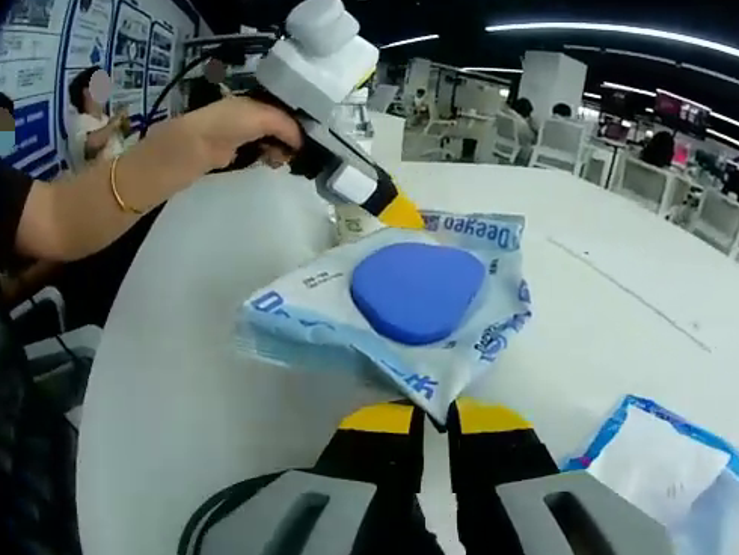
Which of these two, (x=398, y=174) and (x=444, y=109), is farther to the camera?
(x=444, y=109)

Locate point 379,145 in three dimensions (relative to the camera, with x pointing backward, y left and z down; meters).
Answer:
(-2.086, -0.046, -0.912)

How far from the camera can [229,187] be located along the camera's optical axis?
55.9 centimetres

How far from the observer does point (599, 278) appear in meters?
0.328

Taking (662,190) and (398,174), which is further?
(662,190)

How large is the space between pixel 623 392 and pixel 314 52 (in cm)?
32.8

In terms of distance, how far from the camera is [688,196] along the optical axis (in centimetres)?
144.2

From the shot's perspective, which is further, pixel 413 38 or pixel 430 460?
pixel 413 38

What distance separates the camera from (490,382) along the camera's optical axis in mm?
207

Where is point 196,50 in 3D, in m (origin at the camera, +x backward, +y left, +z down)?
(-3.641, 3.053, -3.508)

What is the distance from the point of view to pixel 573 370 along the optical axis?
209mm

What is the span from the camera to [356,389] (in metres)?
0.203

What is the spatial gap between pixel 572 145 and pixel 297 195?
9.590ft

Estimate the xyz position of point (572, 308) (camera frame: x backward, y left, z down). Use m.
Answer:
(-0.277, -0.204, 0.035)

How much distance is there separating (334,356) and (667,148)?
2934 millimetres

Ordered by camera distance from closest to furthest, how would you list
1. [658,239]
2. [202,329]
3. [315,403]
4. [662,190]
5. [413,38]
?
[315,403]
[202,329]
[658,239]
[662,190]
[413,38]

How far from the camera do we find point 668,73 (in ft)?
7.515

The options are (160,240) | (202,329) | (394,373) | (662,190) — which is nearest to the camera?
(394,373)

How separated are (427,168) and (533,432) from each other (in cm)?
74.3

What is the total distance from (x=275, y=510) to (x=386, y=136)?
2270 millimetres

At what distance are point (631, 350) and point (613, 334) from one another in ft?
0.088

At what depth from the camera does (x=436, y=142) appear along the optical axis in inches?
165.52

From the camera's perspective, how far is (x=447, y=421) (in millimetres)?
102
